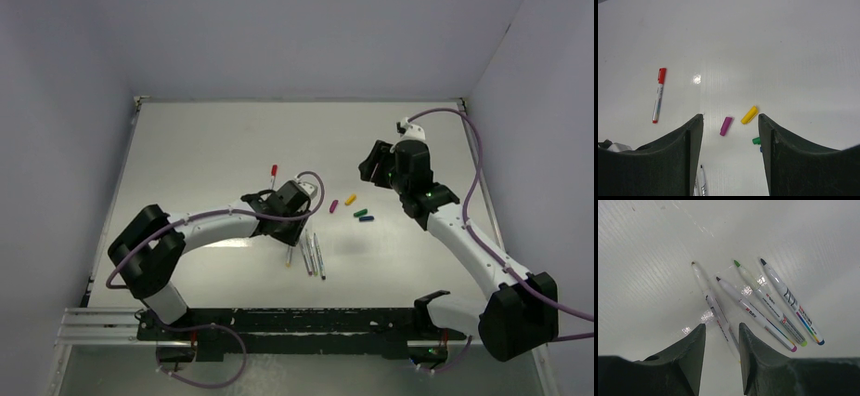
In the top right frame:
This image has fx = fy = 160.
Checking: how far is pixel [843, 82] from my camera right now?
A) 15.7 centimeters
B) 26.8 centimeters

B

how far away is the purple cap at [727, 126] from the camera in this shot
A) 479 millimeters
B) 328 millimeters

B

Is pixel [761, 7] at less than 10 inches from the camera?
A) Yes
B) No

B

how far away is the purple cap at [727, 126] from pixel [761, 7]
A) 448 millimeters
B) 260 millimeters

B

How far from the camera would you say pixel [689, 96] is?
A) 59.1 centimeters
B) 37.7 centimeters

B

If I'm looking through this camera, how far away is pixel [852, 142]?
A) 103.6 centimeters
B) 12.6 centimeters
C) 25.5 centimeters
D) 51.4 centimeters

C

